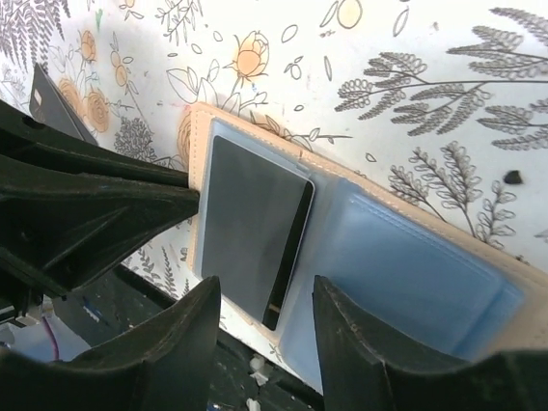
how much to nudge the hand left or right for the card holder at (x=460, y=296)
Roughly is fine. Tell me briefly. Estimate: 6 centimetres to the right.
